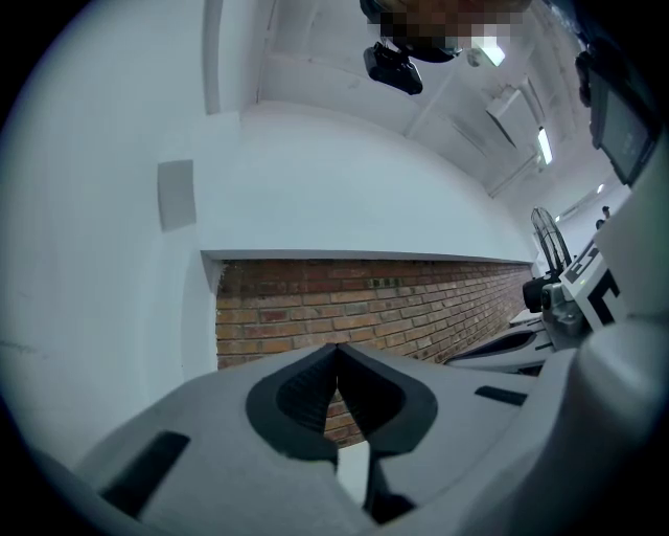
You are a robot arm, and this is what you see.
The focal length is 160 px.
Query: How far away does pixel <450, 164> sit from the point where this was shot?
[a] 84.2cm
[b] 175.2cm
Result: [b]
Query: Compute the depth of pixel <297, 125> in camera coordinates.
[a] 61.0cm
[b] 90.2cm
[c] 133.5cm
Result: [b]
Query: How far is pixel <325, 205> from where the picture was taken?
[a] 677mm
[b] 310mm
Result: [a]
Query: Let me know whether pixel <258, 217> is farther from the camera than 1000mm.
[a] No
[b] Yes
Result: [a]
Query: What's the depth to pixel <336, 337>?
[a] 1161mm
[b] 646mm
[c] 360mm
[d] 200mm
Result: [b]
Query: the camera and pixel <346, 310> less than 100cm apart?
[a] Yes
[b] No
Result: [a]
